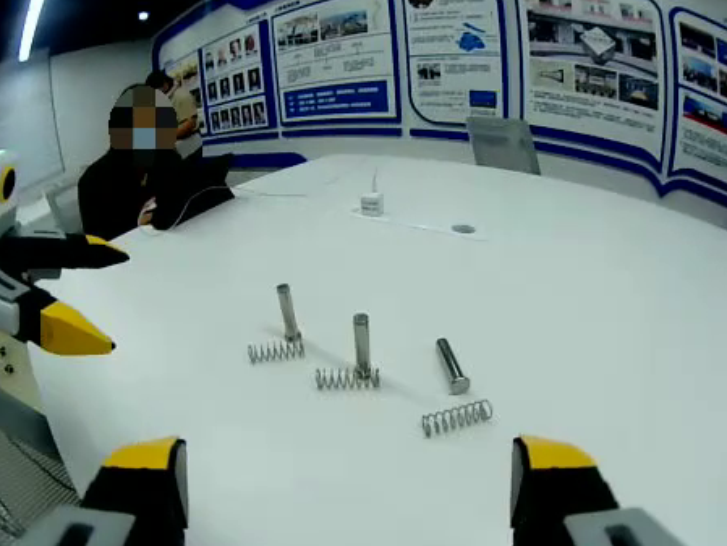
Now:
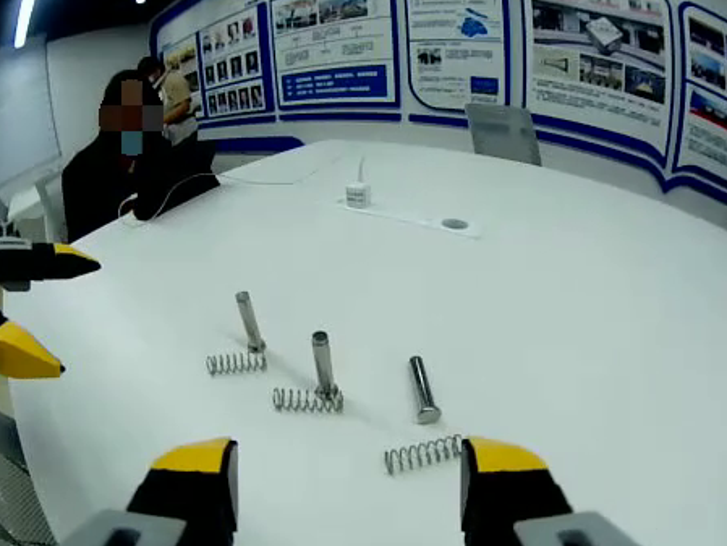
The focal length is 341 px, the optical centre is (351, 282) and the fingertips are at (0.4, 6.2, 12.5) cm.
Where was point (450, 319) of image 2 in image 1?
[469, 309]
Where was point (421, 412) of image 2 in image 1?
[452, 383]
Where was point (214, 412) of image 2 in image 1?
[258, 395]
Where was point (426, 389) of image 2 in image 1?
[455, 364]
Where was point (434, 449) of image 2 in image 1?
[465, 412]
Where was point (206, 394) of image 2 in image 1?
[249, 379]
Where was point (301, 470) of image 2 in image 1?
[345, 439]
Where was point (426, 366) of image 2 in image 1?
[452, 346]
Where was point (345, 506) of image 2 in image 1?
[388, 467]
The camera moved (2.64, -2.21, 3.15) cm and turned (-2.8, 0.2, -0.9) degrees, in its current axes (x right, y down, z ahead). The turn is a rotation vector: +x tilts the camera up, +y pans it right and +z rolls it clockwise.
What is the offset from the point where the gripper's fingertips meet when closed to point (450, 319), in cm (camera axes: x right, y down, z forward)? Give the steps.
Same point in image 1: (469, 309)
Lens distortion: small
Corrected for the turn = (469, 309) rotated by (2.8, -0.2, 0.9) degrees = (467, 294)
Parallax in y = 294 − 319 = -25 px
Pixels from centre = 294 − 282 = 12 px
Depth = (focal length × move down − pixels from centre × move ahead) ÷ parallax = (341 × (-2.21) − 12 × 3.15) ÷ (-25) = (-753.61 − 37.8) ÷ (-25) = -791.41 ÷ (-25) = 31.7 cm
Right of the camera ≈ 9.6 cm
Down from the camera ≈ 3.7 cm
Offset = (right, down, depth) − fingertips = (9.6, 3.7, 31.7) − (0.4, 6.2, 12.5) = (9.2, -2.5, 19.2) cm
Between the fingers? no
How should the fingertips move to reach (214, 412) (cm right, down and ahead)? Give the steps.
Same point in image 1: (258, 395)
Lens distortion: too large to triangulate
Depth ≈ 23.4 cm
Right of the camera ≈ -10.5 cm
Down from the camera ≈ 10.0 cm
Offset = (right, down, depth) − fingertips = (-10.5, 10.0, 23.4) − (0.4, 6.2, 12.5) = (-10.9, 3.8, 10.9) cm
Between the fingers? no
